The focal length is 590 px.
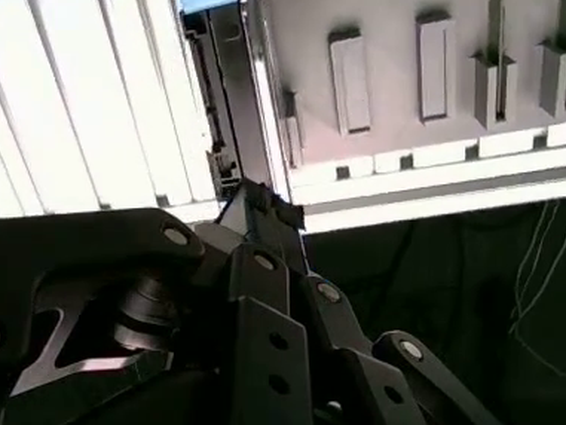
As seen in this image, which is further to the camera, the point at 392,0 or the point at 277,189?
the point at 392,0

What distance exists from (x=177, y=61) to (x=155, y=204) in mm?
97

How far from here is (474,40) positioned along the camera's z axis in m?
0.341

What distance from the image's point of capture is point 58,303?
0.091m

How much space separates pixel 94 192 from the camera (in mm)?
388

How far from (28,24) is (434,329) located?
1.346 metres

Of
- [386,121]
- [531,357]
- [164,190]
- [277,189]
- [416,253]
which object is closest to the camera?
[277,189]

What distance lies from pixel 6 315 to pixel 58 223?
0.085 ft

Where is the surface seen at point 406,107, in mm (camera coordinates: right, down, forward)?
(70, -60, 356)

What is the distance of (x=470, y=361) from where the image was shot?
156.3 centimetres

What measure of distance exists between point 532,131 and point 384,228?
3.267 ft

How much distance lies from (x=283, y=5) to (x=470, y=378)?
1.466 metres

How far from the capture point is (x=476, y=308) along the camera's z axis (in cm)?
148.5

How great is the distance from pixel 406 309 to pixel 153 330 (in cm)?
142.3

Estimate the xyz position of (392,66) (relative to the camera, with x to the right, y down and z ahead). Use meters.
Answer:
(0.060, -0.081, 0.345)

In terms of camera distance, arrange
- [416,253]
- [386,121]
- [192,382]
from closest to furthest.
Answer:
1. [192,382]
2. [386,121]
3. [416,253]

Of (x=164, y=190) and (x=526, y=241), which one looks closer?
(x=164, y=190)

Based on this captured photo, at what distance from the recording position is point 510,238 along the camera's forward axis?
139.7cm

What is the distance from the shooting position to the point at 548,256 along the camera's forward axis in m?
1.429

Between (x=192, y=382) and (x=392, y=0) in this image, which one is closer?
(x=192, y=382)

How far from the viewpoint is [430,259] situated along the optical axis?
141.3cm

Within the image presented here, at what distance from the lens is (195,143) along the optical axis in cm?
37.4

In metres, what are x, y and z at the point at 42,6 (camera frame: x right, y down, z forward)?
(-0.137, -0.117, 0.332)
